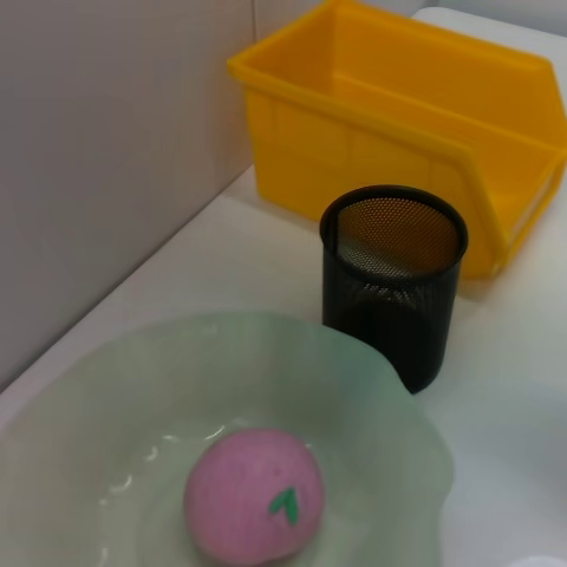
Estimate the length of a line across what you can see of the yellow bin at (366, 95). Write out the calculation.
Physical span ≈ 25.9 cm
Edge pixels: (228, 64), (557, 187)
Span in pixels = √((557 − 228)² + (187 − 64)²) = 351 px
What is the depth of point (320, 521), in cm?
35.9
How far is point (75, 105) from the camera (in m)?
0.409
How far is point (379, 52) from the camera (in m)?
0.578
